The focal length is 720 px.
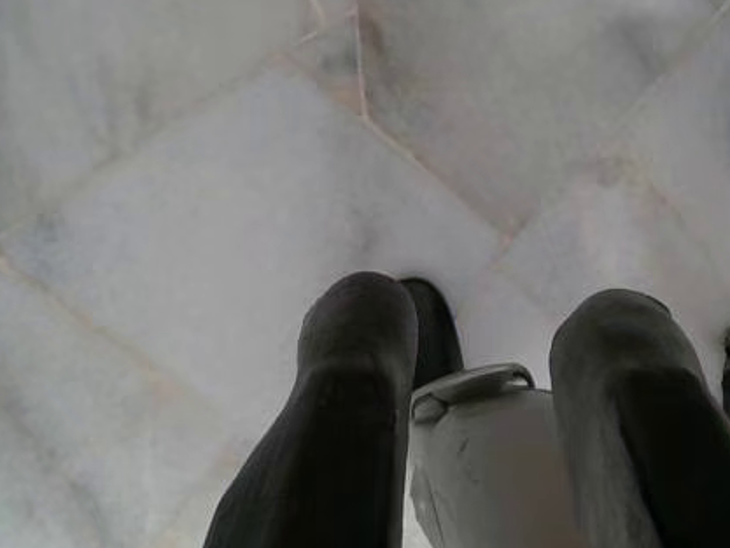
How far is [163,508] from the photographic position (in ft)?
2.12

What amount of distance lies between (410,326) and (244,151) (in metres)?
0.54

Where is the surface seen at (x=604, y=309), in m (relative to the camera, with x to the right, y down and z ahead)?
(0.033, 0.005, 0.094)

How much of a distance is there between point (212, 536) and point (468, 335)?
56.5cm

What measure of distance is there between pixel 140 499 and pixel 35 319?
7.21 inches

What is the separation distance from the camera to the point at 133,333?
636 mm

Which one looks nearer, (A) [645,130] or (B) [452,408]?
(B) [452,408]

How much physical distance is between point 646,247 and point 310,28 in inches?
13.96

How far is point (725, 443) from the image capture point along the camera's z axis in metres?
0.07

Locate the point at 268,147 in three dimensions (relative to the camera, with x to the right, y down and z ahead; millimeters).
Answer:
(-82, -108, 622)

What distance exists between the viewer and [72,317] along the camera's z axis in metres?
0.64

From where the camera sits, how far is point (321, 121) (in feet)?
2.04

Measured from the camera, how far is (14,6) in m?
0.62

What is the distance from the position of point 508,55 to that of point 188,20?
10.80 inches

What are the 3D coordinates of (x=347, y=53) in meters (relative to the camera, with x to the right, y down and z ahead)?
(-0.014, -0.189, 0.616)

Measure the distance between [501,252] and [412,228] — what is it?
8.3cm

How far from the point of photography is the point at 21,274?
63.5 cm

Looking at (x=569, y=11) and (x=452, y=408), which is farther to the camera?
(x=569, y=11)

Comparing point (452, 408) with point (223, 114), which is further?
point (223, 114)

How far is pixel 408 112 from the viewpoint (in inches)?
24.36

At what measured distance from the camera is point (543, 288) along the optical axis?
628 millimetres
